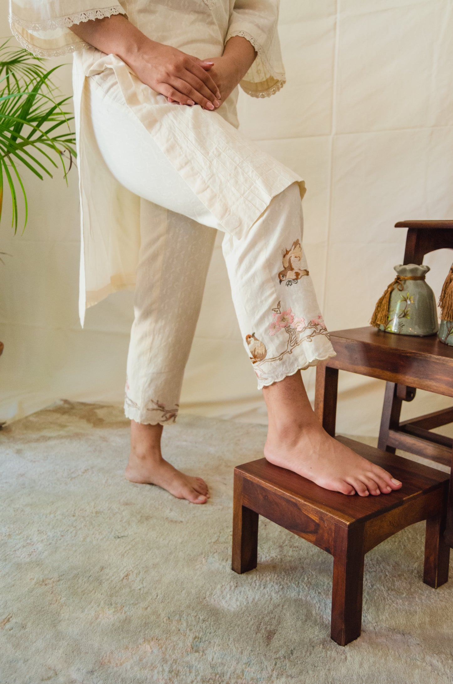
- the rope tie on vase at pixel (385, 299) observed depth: 1.45 metres
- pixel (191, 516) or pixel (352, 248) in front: pixel (191, 516)
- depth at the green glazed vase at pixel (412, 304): 1.41 metres
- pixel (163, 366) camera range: 1.50 metres
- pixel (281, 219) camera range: 1.17 metres
